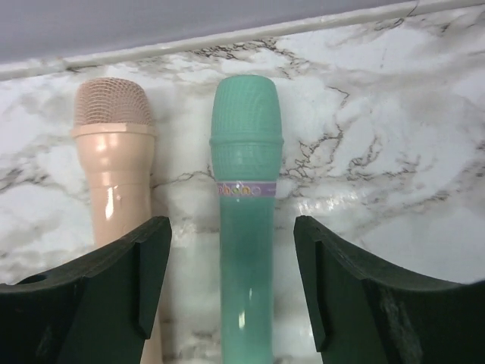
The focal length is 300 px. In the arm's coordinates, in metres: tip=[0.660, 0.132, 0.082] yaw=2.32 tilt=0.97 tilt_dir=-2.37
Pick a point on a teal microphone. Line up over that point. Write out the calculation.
Teal microphone: pixel (246, 213)
Going straight down, the gripper lands at: (235, 221)
Offset right in the picture ≈ 0.007 m
Offset up in the picture ≈ 0.004 m
Picture right, in the arm's axes = (cos(yaw), sin(yaw)) = (cos(2.32), sin(2.32)) = (-0.681, 0.732)
Picture up, in the arm's axes = (-sin(yaw), cos(yaw)) = (-0.732, -0.681)
Move = offset right × picture right + offset up × picture up = 0.007 × (-0.681, 0.732) + 0.004 × (-0.732, -0.681) = (-0.008, 0.002) m
Goal = tip + move = (0.660, 0.132) + (-0.008, 0.002) = (0.652, 0.134) m
Length of the move = √((-0.008)² + 0.002²) = 0.008 m
Already lined up (within 0.02 m)? 0.008 < 0.02, so yes
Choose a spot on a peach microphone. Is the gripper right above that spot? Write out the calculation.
Peach microphone: pixel (114, 175)
Going straight down, the gripper lands at: (235, 221)
Offset right in the picture ≈ -0.069 m
Offset up in the picture ≈ 0.027 m
Picture right, in the arm's axes = (cos(yaw), sin(yaw)) = (cos(2.32), sin(2.32)) = (-0.681, 0.732)
Picture up, in the arm's axes = (-sin(yaw), cos(yaw)) = (-0.732, -0.681)
Move = offset right × picture right + offset up × picture up = -0.069 × (-0.681, 0.732) + 0.027 × (-0.732, -0.681) = (0.027, -0.069) m
Goal = tip + move = (0.660, 0.132) + (0.027, -0.069) = (0.687, 0.063) m
Length of the move = √(0.027² + (-0.069)²) = 0.074 m
Lined up (within 0.02 m)? 0.074 ≥ 0.02, so no
